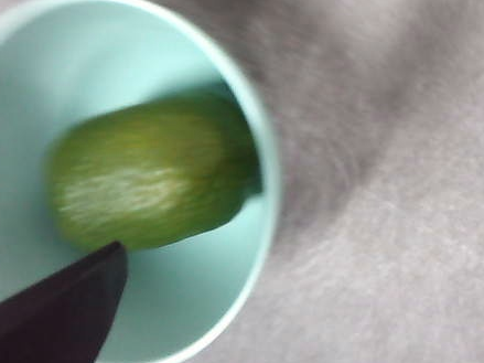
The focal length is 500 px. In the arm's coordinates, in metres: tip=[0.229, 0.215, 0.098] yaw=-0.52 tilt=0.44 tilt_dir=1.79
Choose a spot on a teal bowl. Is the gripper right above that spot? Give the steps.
Teal bowl: pixel (71, 56)
Going straight down, the gripper lands at: (366, 205)
Error right in the picture ≈ -0.095 m
Error up in the picture ≈ 0.054 m
Picture right, in the arm's axes = (cos(yaw), sin(yaw)) = (cos(-0.52), sin(-0.52)) = (0.868, -0.497)
Picture up, in the arm's axes = (-sin(yaw), cos(yaw)) = (0.497, 0.868)
Move = error right · picture right + error up · picture up = -0.095 · (0.868, -0.497) + 0.054 · (0.497, 0.868) = (-0.056, 0.094) m
Goal = tip + move = (0.229, 0.215) + (-0.056, 0.094) = (0.173, 0.309) m
Length of the move = √((-0.056)² + 0.094²) = 0.109 m
Lined up (within 0.02 m)? 0.109 ≥ 0.02, so no
